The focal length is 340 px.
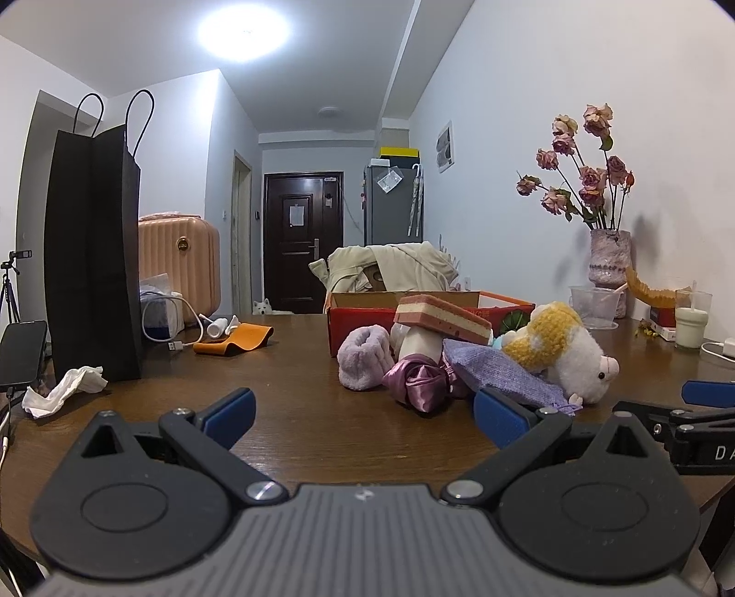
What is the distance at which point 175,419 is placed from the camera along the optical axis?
0.086 meters

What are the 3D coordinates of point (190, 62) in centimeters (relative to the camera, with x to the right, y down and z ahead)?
(-157.9, -219.3, 219.2)

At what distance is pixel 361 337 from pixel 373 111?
412.6 centimetres

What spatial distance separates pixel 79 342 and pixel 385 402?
0.378 m

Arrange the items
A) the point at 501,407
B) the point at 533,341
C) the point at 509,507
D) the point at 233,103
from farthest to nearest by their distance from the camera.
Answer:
the point at 233,103, the point at 533,341, the point at 501,407, the point at 509,507

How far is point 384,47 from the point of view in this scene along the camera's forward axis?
7.577 feet

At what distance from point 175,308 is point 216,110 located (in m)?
2.881

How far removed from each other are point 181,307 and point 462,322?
554 millimetres

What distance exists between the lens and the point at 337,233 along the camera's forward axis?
4890 mm

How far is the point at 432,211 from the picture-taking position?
2880 mm

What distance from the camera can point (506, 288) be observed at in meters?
1.603

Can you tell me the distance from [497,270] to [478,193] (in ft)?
1.686

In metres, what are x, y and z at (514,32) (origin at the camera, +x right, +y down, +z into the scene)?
(0.704, -1.303, 1.122)

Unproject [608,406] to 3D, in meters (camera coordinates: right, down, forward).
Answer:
(0.251, 0.104, 0.280)

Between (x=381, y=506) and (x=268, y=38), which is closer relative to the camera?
(x=381, y=506)

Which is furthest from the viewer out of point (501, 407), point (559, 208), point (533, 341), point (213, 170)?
point (213, 170)

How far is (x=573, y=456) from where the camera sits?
82 millimetres

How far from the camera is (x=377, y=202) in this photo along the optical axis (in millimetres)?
3188

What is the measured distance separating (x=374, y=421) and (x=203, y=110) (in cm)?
324.0

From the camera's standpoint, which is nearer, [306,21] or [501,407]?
[501,407]

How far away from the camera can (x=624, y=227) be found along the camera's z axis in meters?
0.770

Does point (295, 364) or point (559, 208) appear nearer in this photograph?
point (295, 364)

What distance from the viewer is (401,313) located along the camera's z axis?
0.397 meters
